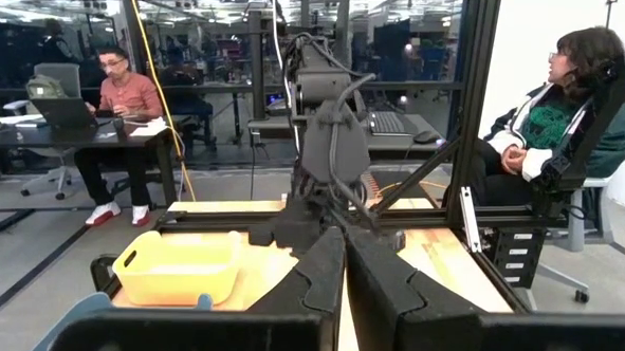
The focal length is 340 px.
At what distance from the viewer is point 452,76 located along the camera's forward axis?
352.5 cm

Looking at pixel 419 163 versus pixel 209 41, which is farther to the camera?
pixel 209 41

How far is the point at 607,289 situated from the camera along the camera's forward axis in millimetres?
1833

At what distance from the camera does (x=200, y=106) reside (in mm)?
3418

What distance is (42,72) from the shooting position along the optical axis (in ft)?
9.885

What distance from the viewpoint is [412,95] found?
139.16 inches

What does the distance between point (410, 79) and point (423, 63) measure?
0.642 feet

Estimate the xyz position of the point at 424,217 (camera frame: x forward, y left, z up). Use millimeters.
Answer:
(874, -287, -107)

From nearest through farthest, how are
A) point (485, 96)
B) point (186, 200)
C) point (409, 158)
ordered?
point (485, 96) < point (409, 158) < point (186, 200)

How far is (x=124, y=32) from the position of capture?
3.081 m

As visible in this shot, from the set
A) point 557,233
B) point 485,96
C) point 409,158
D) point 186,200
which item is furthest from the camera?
point 186,200

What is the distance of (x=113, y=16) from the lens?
3123 mm

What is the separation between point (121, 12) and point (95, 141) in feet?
6.236

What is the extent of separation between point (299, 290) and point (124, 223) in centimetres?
290.3

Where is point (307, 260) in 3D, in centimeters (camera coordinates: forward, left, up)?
(7.7, 0.1, -1.9)

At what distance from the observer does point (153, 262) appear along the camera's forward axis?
0.684 metres

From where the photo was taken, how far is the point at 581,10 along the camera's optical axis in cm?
302.5

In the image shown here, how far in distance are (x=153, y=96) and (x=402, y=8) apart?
2450 millimetres

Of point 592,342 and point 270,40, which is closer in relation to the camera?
point 592,342

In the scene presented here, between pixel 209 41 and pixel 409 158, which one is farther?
pixel 209 41

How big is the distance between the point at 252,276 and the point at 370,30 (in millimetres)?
3246

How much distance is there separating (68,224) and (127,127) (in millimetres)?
1116

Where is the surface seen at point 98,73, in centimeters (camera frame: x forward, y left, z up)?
(324.6, 202.7, 96.7)
